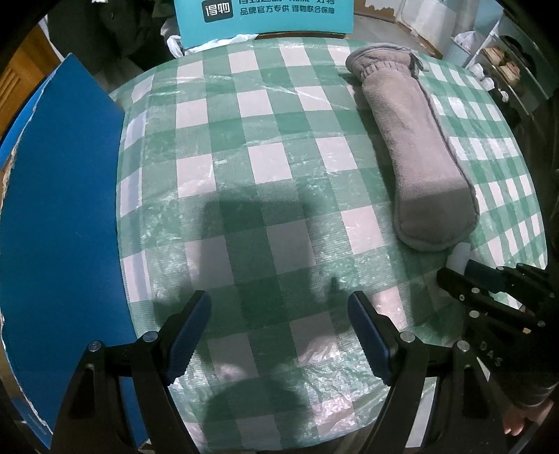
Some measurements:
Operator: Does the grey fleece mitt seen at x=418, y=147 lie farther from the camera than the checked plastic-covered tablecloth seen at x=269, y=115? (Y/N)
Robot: N
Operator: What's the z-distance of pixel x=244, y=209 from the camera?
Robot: 15 centimetres
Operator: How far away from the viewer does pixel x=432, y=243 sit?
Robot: 15 centimetres
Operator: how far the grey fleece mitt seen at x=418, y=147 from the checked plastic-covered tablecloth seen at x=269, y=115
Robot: 13 centimetres
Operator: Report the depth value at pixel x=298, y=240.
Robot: 15 centimetres
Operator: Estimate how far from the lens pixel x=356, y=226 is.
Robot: 16 centimetres
